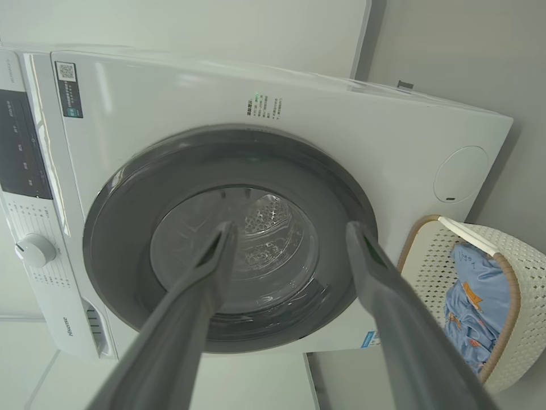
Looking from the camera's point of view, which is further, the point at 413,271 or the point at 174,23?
the point at 174,23

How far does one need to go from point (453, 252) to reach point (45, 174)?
68.8 centimetres

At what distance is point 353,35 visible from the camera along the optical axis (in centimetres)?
96.4

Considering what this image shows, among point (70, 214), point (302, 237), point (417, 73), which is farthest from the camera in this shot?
point (417, 73)

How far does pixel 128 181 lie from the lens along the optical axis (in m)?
0.36

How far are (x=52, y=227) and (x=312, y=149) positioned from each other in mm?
419

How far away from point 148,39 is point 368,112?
2.752 feet

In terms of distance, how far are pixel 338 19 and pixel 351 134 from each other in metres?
0.72

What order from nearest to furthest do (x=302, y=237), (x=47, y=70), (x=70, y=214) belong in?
(x=47, y=70)
(x=70, y=214)
(x=302, y=237)

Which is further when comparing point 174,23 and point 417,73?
point 174,23

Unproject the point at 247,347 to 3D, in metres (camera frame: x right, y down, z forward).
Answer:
(-0.058, 0.312, 0.595)

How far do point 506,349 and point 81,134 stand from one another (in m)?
0.64

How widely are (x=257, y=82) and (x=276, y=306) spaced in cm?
43.0

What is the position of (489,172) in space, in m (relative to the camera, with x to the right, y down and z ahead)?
(0.408, -0.063, 0.511)

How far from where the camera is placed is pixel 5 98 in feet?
1.16

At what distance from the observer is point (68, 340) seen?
1.817 feet

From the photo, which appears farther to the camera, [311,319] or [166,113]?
[311,319]

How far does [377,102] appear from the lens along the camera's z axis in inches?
16.09

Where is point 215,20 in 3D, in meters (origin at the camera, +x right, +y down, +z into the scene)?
(-0.182, -0.579, 0.915)

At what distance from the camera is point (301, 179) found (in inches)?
16.24

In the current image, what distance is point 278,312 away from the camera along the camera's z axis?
58.3cm

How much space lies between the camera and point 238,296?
1.933 feet

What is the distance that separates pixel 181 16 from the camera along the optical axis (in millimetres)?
903
